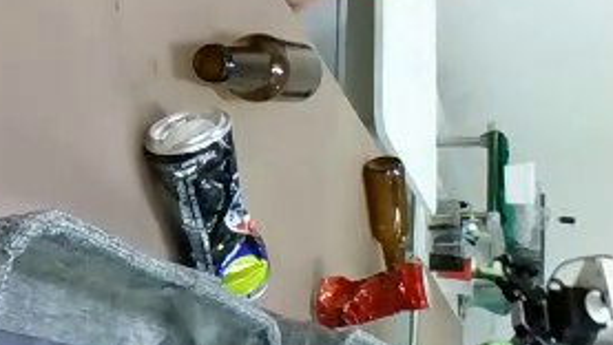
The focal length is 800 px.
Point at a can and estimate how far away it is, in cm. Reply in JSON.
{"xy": [189, 144], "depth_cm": 47.5}
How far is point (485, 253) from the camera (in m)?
2.651
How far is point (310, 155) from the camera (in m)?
0.825
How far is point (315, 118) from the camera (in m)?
0.847
